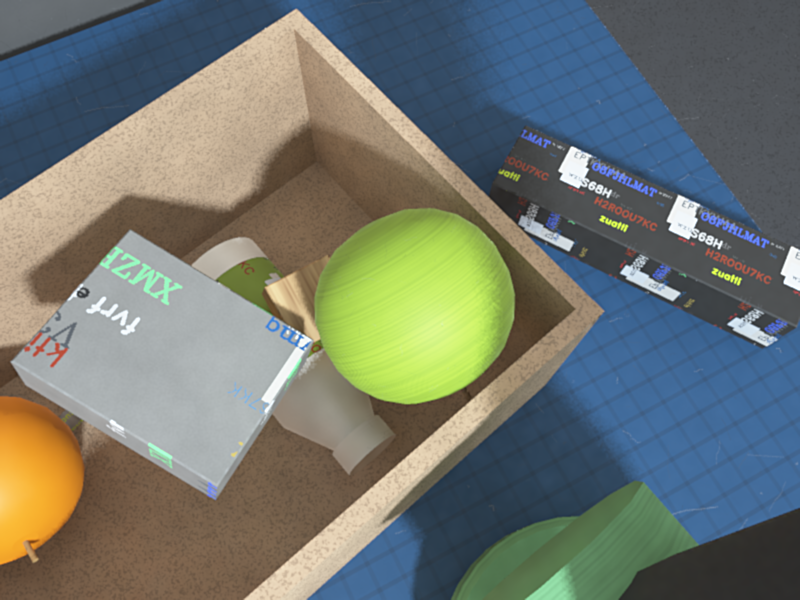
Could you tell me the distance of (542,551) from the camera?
0.31 meters

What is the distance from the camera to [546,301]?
12.28 inches

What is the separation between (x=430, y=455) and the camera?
272 millimetres

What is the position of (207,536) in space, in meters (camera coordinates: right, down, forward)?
(-0.098, 0.120, 0.372)

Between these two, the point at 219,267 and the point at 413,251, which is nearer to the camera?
the point at 413,251

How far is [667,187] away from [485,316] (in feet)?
0.78

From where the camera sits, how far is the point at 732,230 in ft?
1.30

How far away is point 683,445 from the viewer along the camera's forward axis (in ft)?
1.30

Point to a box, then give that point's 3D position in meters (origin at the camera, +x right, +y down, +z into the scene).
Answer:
[651, 238], at (0.136, -0.033, 0.395)

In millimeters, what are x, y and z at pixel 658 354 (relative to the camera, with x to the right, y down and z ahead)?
(146, 31, 413)

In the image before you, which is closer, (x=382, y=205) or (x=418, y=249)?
(x=418, y=249)

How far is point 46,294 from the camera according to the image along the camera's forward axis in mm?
364

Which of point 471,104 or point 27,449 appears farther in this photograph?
point 471,104

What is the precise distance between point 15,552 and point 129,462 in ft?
0.24

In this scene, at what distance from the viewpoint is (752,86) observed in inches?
49.28

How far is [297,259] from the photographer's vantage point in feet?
1.40

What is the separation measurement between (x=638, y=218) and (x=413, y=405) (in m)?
0.16

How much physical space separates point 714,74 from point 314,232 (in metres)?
1.07
